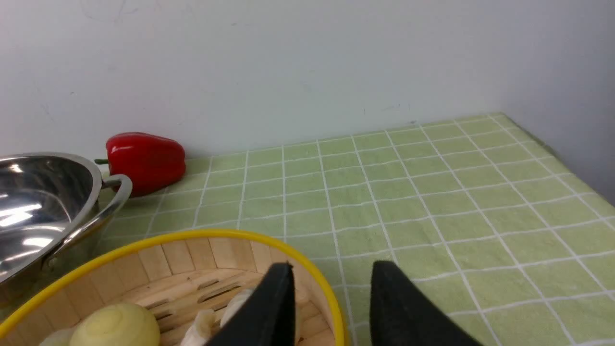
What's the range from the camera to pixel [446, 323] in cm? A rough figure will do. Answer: 8 cm
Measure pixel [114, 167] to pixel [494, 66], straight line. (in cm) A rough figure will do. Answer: 48 cm
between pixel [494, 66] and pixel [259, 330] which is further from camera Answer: pixel [494, 66]
